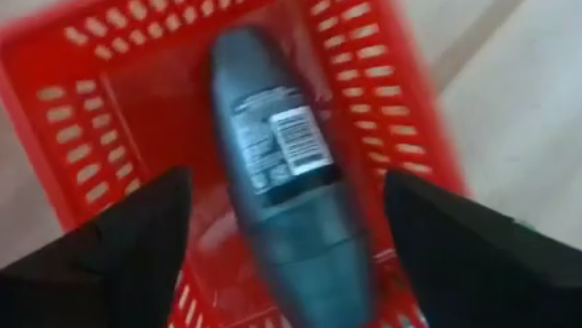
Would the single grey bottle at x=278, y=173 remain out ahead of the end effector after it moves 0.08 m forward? No.
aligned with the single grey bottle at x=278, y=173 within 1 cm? No.
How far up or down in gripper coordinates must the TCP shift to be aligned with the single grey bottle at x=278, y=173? Down by 0.020 m.
